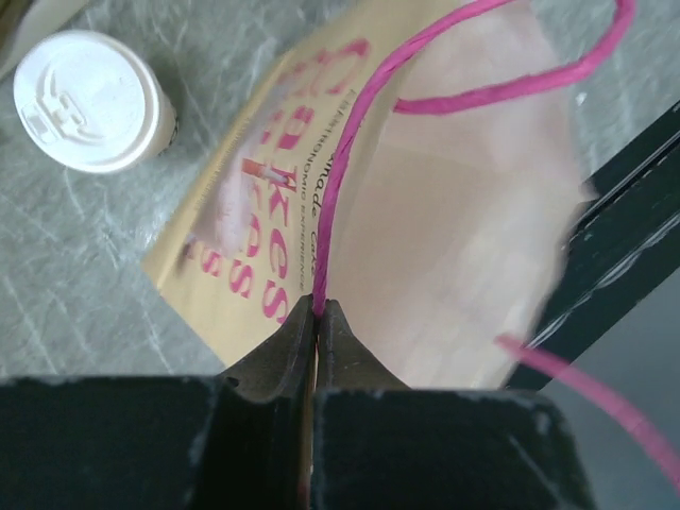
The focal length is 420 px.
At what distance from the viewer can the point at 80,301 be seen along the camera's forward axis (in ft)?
1.32

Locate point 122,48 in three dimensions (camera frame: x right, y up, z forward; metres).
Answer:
(-0.140, 0.136, 0.267)

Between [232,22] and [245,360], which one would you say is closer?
[245,360]

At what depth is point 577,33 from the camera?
409 mm

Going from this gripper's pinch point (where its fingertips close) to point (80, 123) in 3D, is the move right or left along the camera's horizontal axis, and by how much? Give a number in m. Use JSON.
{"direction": "left", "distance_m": 0.162}

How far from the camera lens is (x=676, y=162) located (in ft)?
1.46

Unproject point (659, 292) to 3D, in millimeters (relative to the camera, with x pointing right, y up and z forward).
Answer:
(369, -40, 473)

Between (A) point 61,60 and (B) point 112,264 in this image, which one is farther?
(B) point 112,264

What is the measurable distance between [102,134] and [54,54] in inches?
2.10

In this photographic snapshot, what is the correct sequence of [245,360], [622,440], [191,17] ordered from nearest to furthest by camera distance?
[245,360]
[191,17]
[622,440]

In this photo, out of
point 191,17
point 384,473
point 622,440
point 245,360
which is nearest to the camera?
point 384,473

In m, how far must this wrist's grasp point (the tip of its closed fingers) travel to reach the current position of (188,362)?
0.33

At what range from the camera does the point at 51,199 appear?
38.3 centimetres

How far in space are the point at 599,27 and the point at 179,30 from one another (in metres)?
0.41

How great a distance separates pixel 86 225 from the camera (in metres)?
0.39

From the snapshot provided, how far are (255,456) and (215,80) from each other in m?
0.39

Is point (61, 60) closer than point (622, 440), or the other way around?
point (61, 60)

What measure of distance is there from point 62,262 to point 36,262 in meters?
0.02

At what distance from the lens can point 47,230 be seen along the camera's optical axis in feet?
1.27

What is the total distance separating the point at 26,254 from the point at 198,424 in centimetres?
45.7

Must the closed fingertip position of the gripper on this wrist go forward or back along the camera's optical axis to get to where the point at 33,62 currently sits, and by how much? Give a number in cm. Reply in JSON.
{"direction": "forward", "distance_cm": 10.7}

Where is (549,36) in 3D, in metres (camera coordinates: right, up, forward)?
(0.209, 0.219, 0.407)

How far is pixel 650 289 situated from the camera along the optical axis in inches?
18.53

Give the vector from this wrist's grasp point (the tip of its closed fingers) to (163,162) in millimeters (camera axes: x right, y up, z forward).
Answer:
(-159, 107, 239)

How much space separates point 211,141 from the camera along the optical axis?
1.278 ft

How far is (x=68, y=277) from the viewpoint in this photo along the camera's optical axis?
15.68 inches

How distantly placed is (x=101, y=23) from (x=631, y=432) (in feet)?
2.37
